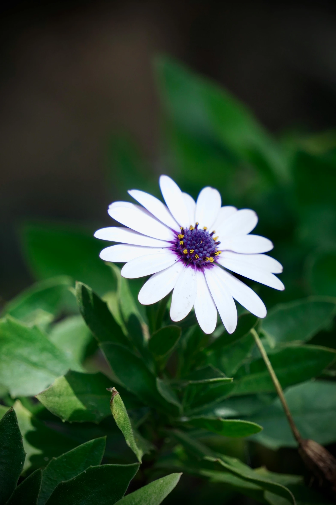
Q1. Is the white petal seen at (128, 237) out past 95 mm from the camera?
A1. Yes.

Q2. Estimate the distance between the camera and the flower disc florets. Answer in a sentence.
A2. From the lens, the flower disc florets are about 184 mm away.

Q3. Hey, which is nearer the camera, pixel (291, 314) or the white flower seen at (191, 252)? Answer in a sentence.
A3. In this photo, of pixel (291, 314) and the white flower seen at (191, 252), the one closer to the camera is the white flower seen at (191, 252).

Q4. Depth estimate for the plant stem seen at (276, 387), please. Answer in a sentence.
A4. The z-distance from the camera to the plant stem seen at (276, 387) is 190 mm.

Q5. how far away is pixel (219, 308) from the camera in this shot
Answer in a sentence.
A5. The distance from the camera to pixel (219, 308) is 172 mm.

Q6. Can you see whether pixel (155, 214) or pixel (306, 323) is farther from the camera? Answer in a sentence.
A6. Depth comparison of pixel (155, 214) and pixel (306, 323): the farther is pixel (306, 323).

